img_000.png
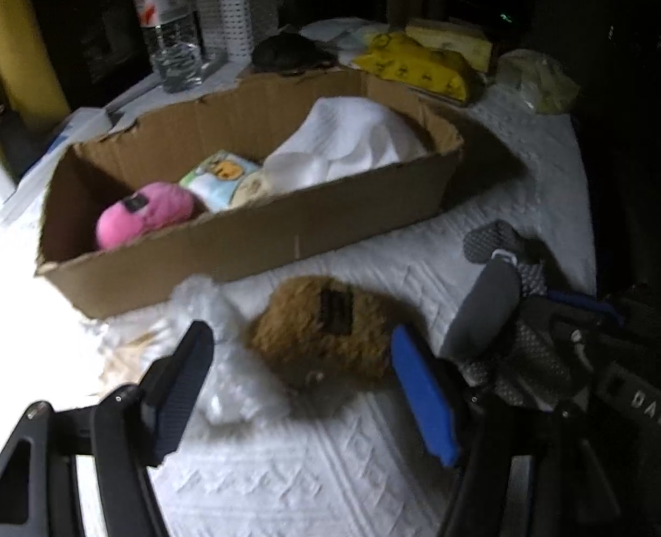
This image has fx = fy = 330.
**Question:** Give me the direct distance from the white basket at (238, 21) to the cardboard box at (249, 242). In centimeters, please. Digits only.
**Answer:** 38.7

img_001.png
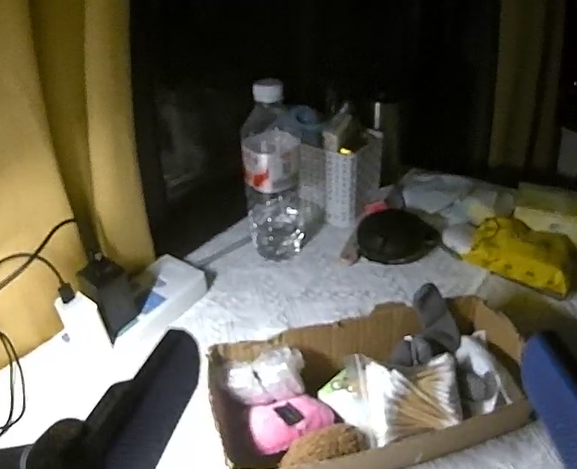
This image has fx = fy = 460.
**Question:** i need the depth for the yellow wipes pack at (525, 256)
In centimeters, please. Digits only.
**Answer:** 48.9

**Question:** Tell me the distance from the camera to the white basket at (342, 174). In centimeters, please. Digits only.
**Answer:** 60.6

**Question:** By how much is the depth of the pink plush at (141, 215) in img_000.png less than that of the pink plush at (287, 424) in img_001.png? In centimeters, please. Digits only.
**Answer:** 16.1

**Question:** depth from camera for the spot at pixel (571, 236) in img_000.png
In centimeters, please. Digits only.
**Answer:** 23.8

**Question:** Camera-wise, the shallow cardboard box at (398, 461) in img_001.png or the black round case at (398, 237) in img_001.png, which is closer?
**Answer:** shallow cardboard box

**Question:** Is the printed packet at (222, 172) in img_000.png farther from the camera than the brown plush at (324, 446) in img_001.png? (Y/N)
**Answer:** N

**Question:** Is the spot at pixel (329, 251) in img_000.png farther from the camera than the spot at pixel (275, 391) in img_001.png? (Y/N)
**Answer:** N

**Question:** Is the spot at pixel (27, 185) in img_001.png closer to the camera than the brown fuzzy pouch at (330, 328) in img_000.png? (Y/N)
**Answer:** N

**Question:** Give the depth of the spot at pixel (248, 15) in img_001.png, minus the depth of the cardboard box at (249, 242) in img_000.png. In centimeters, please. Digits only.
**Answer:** 40.9

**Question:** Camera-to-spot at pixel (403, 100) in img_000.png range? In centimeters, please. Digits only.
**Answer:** 22.5

